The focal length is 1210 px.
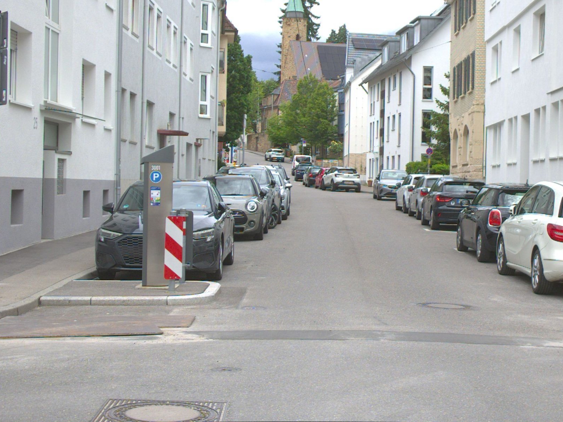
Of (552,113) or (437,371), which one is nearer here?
(437,371)

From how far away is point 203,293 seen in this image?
1456cm

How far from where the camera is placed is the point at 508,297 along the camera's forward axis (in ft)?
52.5

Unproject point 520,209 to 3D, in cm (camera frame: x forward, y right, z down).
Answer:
(1823, 363, -2)

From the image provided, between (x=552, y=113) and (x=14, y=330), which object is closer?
(x=14, y=330)

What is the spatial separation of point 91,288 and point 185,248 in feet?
4.75

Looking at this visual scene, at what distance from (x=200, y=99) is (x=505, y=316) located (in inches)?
1298

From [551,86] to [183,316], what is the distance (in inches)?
935

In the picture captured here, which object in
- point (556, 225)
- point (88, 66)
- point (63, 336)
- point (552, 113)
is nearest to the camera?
point (63, 336)

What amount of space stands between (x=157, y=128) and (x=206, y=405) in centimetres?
2909

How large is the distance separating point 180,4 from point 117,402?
32280 millimetres

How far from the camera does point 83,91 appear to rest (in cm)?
2395

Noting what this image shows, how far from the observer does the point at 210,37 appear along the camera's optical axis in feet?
158

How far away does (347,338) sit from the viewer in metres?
11.2

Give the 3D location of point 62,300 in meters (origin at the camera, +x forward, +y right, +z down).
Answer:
(13.99, -2.53, 1.03)

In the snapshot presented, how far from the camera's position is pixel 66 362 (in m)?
9.50

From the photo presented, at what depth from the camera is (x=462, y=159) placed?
59.7m

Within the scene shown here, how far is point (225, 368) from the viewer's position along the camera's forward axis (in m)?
9.26

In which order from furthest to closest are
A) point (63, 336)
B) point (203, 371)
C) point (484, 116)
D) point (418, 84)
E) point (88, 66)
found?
point (418, 84) > point (484, 116) > point (88, 66) > point (63, 336) > point (203, 371)

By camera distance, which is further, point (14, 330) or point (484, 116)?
point (484, 116)

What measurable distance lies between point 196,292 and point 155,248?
1.86 metres

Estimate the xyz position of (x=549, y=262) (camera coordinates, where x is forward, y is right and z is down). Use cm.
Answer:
(1649, 366, 70)

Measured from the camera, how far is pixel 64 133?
23.9 metres
